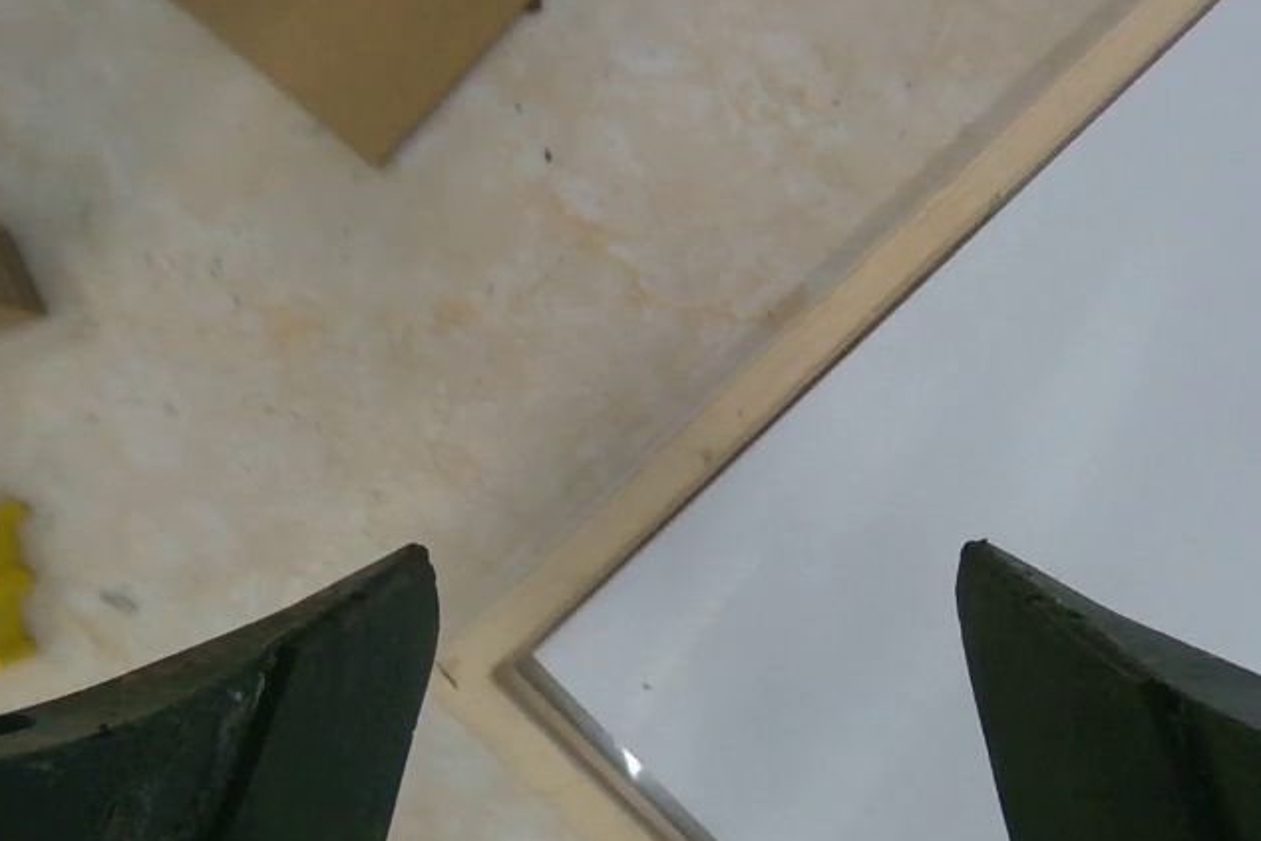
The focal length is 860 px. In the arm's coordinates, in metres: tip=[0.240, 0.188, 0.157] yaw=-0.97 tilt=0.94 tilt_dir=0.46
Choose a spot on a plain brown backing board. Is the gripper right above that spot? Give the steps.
Plain brown backing board: pixel (364, 34)
Where the gripper would land: (633, 531)
Offset right in the picture: about -0.086 m
Offset up in the picture: about 0.156 m
Picture right, in the arm's axes = (cos(yaw), sin(yaw)) = (cos(-0.97), sin(-0.97)) = (0.565, -0.825)
Picture up, in the arm's axes = (-sin(yaw), cos(yaw)) = (0.825, 0.565)
Move = offset right * picture right + offset up * picture up = -0.086 * (0.565, -0.825) + 0.156 * (0.825, 0.565) = (0.080, 0.159) m
Target = tip + move = (0.240, 0.188) + (0.080, 0.159) = (0.320, 0.347) m
Distance to move = sqrt(0.080^2 + 0.159^2) = 0.178 m
Lined up (within 0.02 m)? 0.178 >= 0.02, so no
